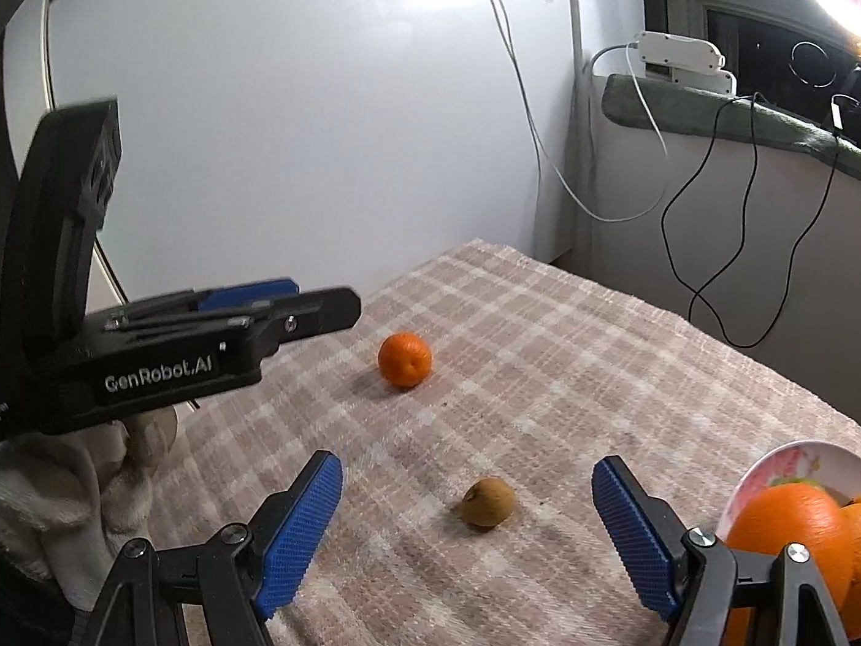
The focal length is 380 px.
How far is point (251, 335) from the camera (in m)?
0.094
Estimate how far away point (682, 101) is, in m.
0.356
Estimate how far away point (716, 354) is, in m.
0.259
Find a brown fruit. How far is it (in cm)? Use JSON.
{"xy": [487, 503], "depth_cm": 18.0}
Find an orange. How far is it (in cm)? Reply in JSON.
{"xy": [405, 354], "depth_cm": 25.1}
